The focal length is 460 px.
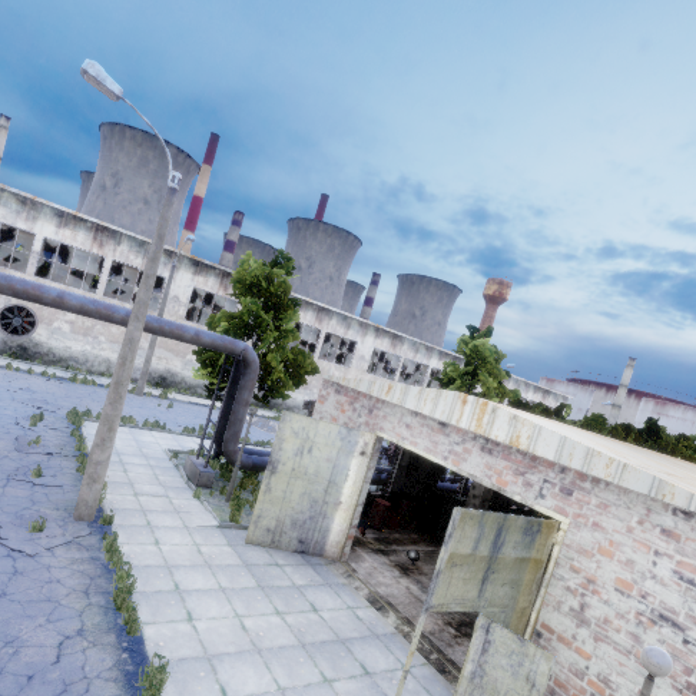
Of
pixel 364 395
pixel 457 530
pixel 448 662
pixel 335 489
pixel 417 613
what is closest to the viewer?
pixel 457 530

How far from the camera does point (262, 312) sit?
17.6 meters

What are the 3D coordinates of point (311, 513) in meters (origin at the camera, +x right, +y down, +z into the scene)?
(-1.06, 4.72, 12.61)

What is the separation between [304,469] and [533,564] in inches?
245

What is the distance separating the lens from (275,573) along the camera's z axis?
36.9 feet

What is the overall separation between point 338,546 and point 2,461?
10.3 metres

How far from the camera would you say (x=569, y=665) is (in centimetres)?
782

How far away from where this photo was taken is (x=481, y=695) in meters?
7.49

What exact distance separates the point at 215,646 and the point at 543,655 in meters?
5.60

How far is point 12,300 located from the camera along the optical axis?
2742 centimetres

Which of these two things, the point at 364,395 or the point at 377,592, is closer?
the point at 377,592

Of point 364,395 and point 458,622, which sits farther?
point 364,395

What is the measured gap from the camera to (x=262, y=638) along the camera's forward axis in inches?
337

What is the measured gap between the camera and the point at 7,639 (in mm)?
6526

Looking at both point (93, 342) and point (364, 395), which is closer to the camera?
point (364, 395)

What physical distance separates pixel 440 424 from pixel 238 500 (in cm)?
740

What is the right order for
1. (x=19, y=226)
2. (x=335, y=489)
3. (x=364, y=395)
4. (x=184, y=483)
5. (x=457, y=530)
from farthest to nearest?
1. (x=19, y=226)
2. (x=184, y=483)
3. (x=364, y=395)
4. (x=335, y=489)
5. (x=457, y=530)

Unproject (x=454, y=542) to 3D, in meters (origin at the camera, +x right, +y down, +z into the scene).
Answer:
(1.70, 3.15, 7.30)

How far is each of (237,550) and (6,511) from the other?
18.5 feet

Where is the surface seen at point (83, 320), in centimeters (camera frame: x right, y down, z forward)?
(-1781, -179, 2981)

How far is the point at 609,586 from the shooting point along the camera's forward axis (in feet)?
25.4

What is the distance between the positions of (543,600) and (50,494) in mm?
12105

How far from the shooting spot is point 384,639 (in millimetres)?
9877
